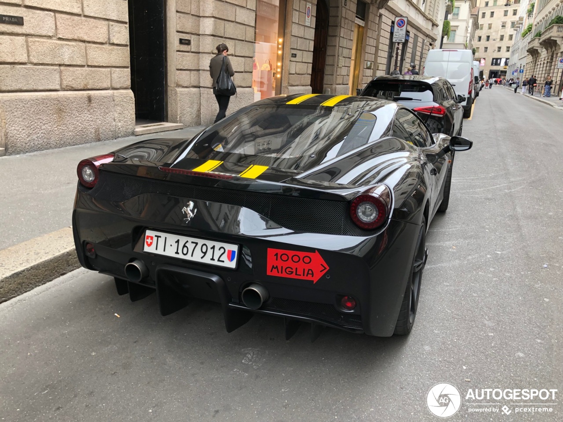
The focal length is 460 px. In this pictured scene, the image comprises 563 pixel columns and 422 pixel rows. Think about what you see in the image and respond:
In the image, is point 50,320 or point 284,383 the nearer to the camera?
point 284,383

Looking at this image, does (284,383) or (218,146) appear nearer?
(284,383)

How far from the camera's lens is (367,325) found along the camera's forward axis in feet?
7.43

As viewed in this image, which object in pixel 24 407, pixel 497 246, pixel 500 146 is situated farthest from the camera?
pixel 500 146

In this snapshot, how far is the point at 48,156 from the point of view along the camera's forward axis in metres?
6.86

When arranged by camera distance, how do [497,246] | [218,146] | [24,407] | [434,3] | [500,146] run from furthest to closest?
1. [434,3]
2. [500,146]
3. [497,246]
4. [218,146]
5. [24,407]

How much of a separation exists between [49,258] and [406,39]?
1327 inches

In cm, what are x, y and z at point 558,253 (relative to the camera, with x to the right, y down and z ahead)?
(259, 40, 432)

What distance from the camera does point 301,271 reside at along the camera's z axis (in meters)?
2.19

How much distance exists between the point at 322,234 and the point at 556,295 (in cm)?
235

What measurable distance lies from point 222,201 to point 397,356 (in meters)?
1.33

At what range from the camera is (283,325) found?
288 centimetres

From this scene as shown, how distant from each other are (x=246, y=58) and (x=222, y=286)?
1082 cm

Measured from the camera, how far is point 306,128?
121 inches

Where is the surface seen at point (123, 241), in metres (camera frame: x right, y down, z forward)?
(-0.86, 0.16, 2.53)

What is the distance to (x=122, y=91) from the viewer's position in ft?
28.1

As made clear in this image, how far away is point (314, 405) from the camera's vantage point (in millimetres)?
2182

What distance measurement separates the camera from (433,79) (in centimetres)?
861

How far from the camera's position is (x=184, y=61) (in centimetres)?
1024

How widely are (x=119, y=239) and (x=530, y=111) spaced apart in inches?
1063

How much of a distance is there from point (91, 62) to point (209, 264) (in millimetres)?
6891

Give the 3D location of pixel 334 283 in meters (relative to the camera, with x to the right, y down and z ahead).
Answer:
(0.25, 0.34, 2.18)

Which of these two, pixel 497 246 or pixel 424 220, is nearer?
pixel 424 220
